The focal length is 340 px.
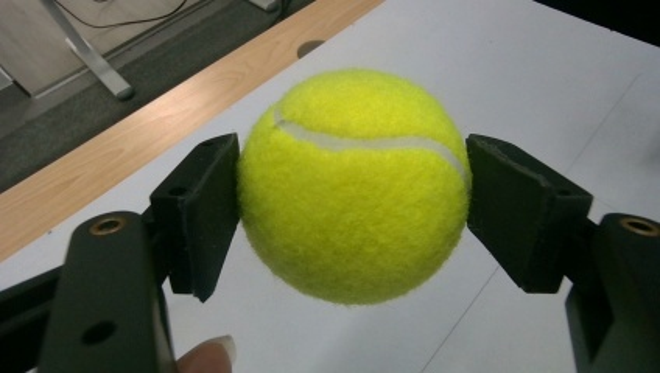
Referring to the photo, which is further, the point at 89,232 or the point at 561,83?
the point at 561,83

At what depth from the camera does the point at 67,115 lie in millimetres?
1341

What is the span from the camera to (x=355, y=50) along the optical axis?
41.1 centimetres

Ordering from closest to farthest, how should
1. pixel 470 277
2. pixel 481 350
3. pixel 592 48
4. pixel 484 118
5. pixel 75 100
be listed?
pixel 481 350, pixel 470 277, pixel 484 118, pixel 592 48, pixel 75 100

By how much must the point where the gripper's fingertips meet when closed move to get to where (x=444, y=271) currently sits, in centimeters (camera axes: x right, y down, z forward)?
(8.4, 7.0, 15.5)

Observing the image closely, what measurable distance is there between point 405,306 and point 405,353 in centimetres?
3.2

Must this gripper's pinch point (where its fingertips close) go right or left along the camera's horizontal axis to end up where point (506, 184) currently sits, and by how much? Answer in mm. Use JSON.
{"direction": "right", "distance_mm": 39}

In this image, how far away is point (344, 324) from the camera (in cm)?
24.4

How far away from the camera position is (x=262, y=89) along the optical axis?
0.38 metres

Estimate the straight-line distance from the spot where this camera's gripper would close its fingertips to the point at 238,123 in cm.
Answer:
27.2

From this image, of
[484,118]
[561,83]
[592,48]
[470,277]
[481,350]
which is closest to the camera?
[481,350]

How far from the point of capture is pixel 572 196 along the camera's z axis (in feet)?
0.23

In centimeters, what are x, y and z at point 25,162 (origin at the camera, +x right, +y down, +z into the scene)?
(-110.7, -8.9, 121.9)

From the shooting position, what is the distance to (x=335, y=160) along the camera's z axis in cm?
6.5

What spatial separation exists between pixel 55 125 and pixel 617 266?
1709 millimetres

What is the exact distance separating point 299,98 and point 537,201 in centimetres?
5.6

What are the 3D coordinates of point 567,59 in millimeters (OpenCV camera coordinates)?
(278, -149, 392)

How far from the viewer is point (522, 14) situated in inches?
17.48

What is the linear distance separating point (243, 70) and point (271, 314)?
1.039 ft

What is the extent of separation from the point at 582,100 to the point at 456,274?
25.2 cm

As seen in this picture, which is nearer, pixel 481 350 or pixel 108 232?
pixel 108 232

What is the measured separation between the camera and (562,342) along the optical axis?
23.4 centimetres

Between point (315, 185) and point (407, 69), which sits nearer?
point (315, 185)

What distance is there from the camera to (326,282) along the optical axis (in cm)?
7.7

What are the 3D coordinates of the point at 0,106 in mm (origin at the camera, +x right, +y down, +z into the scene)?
(-1333, -326, 1361)

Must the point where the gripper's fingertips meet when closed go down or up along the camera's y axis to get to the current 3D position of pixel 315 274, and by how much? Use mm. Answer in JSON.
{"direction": "down", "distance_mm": 24}

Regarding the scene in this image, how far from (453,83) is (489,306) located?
242 mm
